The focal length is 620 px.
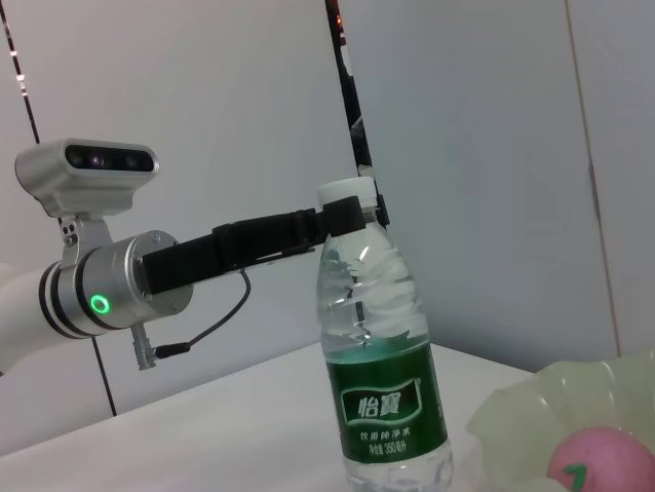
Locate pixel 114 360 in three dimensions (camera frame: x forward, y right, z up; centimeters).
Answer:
(78.3, -26.5, -14.2)

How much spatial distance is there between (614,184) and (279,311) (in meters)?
0.49

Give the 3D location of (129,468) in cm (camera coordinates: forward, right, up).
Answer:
(61.7, -19.4, -21.9)

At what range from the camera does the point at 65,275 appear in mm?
394

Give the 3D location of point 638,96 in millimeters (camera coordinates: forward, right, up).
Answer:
(483, 240, 116)

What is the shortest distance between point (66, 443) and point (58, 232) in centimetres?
24.3

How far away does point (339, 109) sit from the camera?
2.925 feet

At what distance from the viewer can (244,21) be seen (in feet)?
2.69

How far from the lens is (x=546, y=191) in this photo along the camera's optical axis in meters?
0.60

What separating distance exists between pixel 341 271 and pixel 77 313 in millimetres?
171

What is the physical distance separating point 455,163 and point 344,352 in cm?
43.1

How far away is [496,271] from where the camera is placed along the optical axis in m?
0.70

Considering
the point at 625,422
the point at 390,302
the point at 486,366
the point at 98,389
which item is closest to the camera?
the point at 390,302

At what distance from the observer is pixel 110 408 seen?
0.79 meters

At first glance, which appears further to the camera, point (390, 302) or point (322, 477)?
point (322, 477)

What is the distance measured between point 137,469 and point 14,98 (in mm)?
433

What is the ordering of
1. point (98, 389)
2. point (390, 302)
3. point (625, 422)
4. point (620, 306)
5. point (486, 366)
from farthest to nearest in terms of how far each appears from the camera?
point (98, 389) > point (486, 366) > point (620, 306) > point (625, 422) > point (390, 302)

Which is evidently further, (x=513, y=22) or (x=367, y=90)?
(x=367, y=90)

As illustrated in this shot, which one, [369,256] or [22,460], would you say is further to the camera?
[22,460]

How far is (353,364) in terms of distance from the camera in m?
0.34

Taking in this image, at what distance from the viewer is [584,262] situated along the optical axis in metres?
0.58

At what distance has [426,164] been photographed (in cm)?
77.4

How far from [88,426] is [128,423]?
0.188ft
